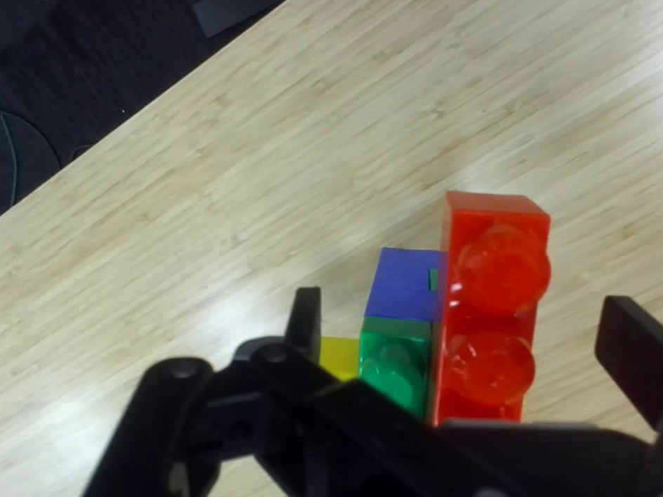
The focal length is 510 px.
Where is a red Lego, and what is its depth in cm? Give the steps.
Pixel: (493, 282)
Edges: (442, 307), (535, 315)
Span in pixels = √((535 − 442)² + (315 − 307)²) = 93 px
Actual span ≈ 3.1 cm
Distance = focal length × actual span ÷ span in pixels = 510 × 3.1 ÷ 93 = 17.0 cm
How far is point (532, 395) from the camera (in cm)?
36.7
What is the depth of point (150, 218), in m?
0.35
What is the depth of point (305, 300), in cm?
14.4
